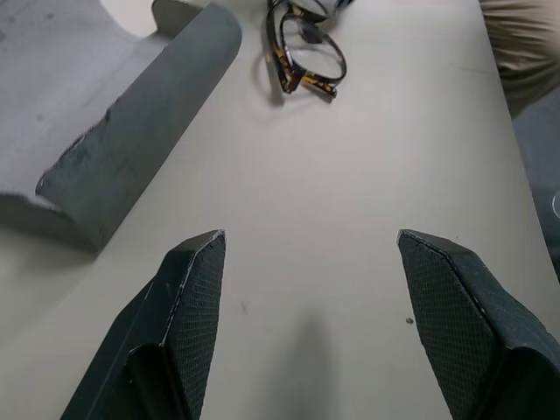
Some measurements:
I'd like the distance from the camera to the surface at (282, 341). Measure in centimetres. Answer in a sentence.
The surface at (282, 341) sits about 12.5 cm away.
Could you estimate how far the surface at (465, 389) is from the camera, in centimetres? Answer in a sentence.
I'd say 6.7 cm.
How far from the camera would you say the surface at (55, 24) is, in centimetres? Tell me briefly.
Roughly 22.5 cm.
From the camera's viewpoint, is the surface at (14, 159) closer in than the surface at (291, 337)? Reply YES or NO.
NO
